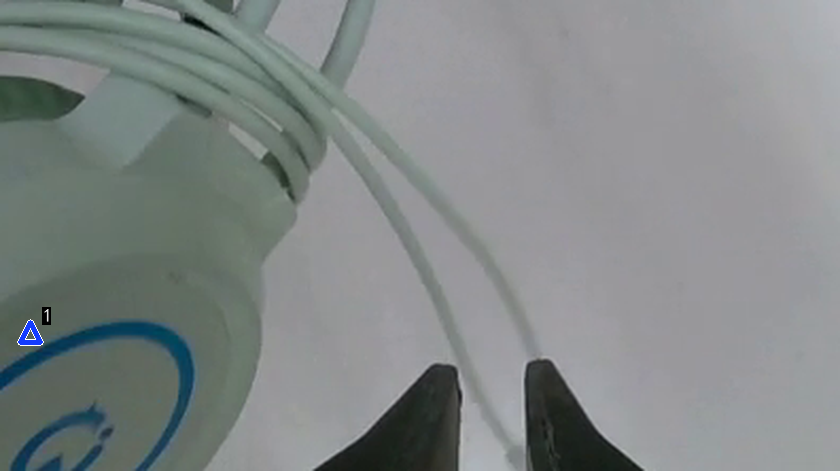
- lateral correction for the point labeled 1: 71 millimeters left.
